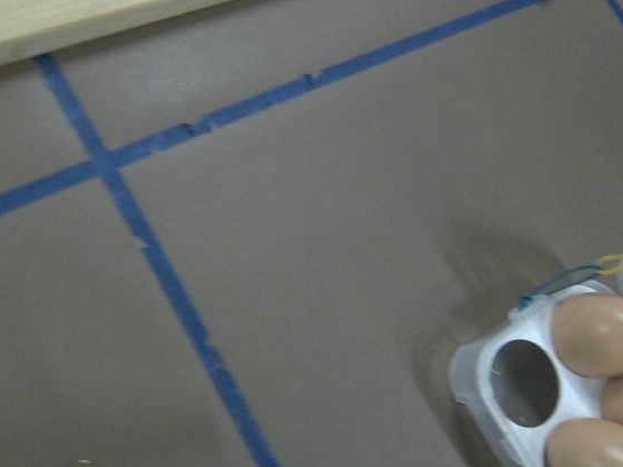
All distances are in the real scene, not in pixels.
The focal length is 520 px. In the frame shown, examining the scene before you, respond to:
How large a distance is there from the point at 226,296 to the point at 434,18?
232mm

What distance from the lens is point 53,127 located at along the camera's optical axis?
265 mm

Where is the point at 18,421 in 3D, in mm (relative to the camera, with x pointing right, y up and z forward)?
(-129, -83, 227)

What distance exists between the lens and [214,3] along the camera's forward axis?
0.308m

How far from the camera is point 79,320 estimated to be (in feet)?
0.801

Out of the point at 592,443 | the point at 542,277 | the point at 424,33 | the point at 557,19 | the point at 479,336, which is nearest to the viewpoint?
the point at 592,443

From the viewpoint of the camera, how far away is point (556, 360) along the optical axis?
0.901ft

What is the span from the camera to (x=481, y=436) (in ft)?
0.917

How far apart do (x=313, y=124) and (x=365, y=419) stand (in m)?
0.166

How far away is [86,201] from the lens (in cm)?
25.9

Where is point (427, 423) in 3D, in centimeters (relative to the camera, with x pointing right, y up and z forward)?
(6.1, -10.0, 27.4)

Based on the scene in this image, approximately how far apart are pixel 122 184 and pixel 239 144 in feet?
0.216

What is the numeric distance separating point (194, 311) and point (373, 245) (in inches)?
4.11

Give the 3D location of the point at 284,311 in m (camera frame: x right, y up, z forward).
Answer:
(-0.014, -0.041, 0.271)

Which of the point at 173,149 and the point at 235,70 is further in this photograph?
the point at 235,70

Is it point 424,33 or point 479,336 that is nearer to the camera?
point 479,336

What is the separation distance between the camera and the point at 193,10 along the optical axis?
0.304 meters

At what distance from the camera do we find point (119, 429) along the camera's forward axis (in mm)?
237

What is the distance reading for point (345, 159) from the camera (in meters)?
0.304

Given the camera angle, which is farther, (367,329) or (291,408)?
(367,329)

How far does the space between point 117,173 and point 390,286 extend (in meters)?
0.157

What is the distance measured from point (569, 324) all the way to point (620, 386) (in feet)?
0.137

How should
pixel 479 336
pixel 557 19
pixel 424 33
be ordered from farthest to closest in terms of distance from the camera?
pixel 557 19
pixel 424 33
pixel 479 336
